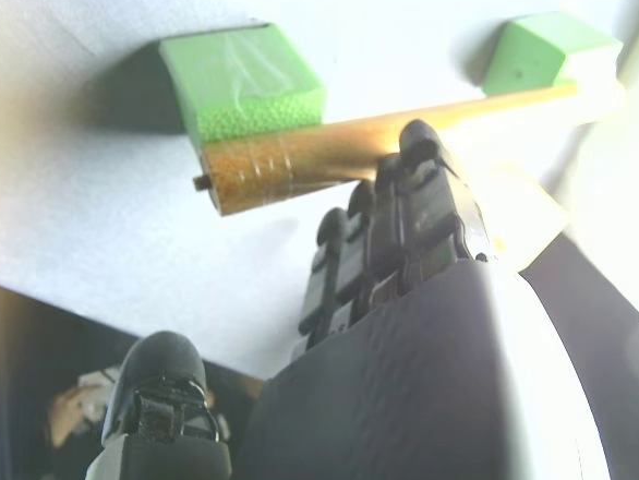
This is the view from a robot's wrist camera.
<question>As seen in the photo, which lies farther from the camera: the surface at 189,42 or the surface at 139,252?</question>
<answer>the surface at 139,252</answer>
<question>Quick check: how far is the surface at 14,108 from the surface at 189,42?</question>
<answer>around 0.064 metres</answer>
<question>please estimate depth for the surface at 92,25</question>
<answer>around 0.112 metres</answer>
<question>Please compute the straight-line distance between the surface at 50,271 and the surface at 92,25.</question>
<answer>around 0.121 metres</answer>
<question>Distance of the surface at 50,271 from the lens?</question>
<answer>around 0.173 metres</answer>
